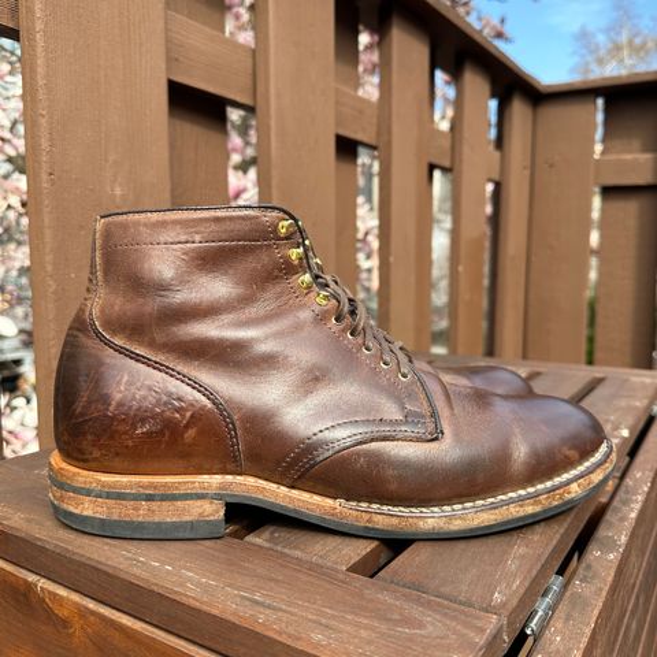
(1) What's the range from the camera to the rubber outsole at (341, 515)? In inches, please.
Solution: around 21.1 in
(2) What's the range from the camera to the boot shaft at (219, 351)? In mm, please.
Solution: around 538 mm
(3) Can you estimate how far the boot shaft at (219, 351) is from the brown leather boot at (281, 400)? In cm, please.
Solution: around 4.3 cm
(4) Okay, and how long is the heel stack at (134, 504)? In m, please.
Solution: around 0.093 m
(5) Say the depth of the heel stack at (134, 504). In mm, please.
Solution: around 523 mm
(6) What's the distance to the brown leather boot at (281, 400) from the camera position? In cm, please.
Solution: around 53.7 cm
